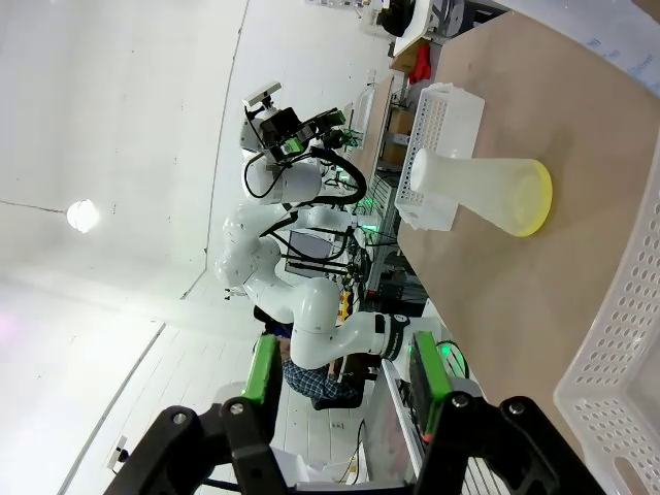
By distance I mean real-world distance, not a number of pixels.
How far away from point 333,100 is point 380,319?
3674 millimetres

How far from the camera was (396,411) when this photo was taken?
1036 millimetres

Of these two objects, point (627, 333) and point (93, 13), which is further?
point (93, 13)

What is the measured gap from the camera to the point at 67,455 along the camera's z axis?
198.3 centimetres

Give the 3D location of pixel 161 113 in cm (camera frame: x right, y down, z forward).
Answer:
(-204.1, -168.0, 396.3)

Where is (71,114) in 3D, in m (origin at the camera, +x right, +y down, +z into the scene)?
(-3.399, -1.818, 3.824)

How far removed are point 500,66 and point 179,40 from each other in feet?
13.968

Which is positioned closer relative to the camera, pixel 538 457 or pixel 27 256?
pixel 538 457

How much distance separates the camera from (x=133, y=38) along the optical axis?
3536 mm

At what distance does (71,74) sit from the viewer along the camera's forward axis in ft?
11.811

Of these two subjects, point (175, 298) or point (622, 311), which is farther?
point (175, 298)

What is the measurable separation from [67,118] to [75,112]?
0.156 metres

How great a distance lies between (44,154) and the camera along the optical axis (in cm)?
395.9

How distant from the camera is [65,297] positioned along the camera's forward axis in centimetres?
360.0

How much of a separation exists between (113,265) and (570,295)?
516.8 cm

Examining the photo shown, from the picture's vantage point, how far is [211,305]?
4.189 metres

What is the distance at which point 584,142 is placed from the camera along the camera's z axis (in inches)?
13.81
